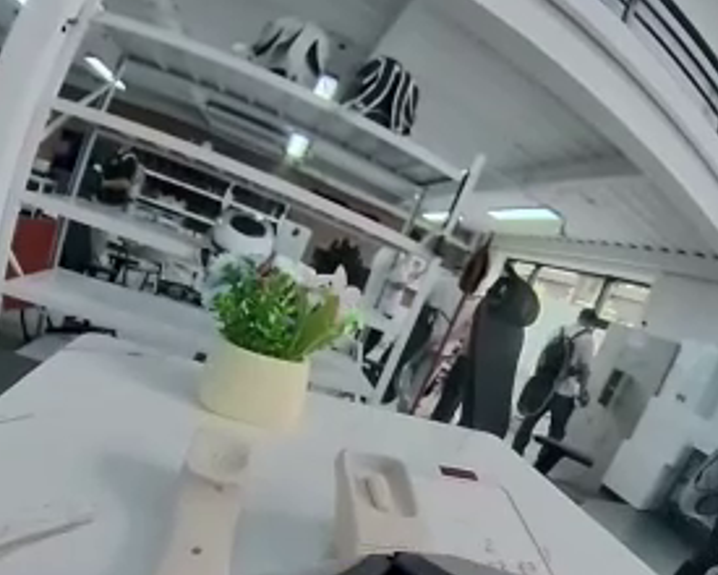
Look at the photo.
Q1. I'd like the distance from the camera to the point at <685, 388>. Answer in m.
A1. About 2.820 metres

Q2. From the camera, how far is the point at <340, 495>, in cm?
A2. About 24.5 centimetres

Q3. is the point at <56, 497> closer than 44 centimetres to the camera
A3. Yes

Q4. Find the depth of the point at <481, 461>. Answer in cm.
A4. About 53.6 centimetres

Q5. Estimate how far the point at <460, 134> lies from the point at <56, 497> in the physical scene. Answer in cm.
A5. About 406.8 centimetres

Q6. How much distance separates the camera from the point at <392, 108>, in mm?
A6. About 1854 millimetres

